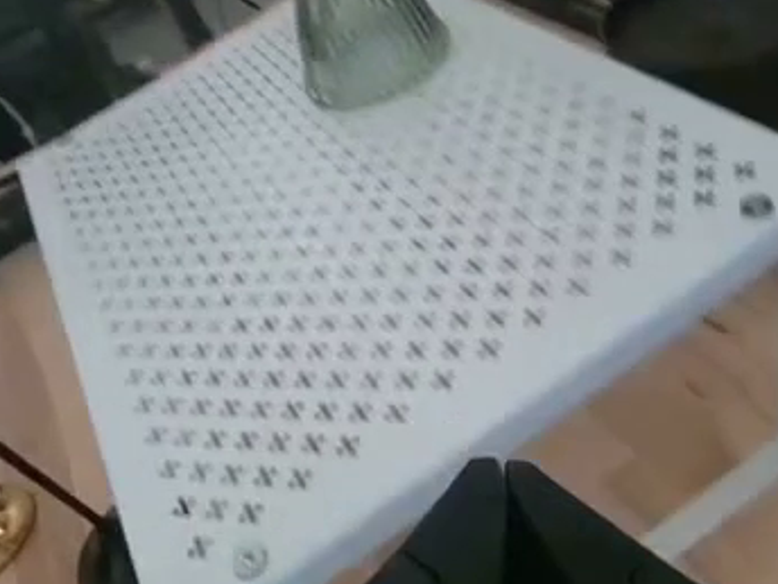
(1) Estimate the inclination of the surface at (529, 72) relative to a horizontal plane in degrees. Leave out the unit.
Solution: 1
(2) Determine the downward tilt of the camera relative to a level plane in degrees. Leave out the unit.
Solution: 42
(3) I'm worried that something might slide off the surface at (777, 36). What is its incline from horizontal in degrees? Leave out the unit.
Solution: 8
